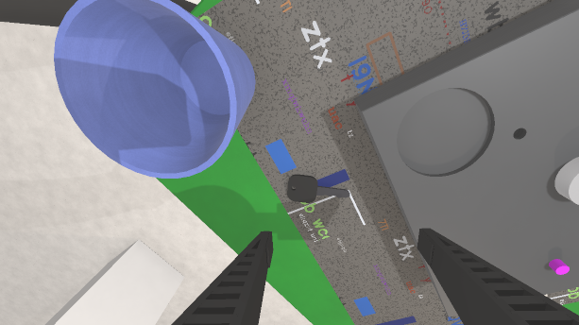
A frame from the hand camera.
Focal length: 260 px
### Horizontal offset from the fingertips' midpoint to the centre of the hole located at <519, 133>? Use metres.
Around 0.111 m.

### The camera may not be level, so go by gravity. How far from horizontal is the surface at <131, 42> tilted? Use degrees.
Around 81°.

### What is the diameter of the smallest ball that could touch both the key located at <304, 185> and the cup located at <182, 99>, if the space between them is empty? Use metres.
Around 0.066 m.

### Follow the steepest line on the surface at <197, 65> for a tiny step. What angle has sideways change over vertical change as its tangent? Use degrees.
Around 90°.

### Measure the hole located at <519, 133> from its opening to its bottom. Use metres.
Around 0.007 m.

